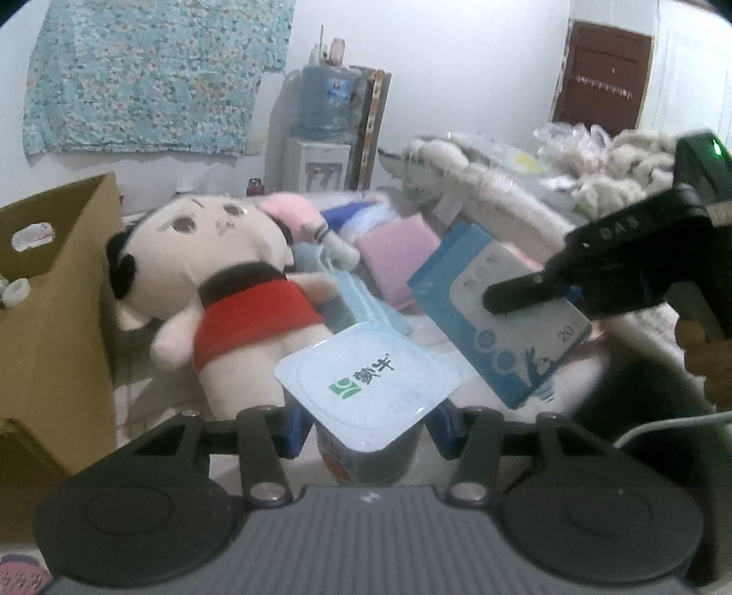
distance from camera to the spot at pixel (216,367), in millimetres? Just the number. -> 191
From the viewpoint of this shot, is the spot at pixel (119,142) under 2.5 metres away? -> Yes.
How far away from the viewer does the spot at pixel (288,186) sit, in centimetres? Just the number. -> 165.1
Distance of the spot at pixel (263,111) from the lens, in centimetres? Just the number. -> 145.6
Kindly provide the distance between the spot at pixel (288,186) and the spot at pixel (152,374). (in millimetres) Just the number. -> 1600
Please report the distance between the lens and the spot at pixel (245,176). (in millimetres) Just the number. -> 1615
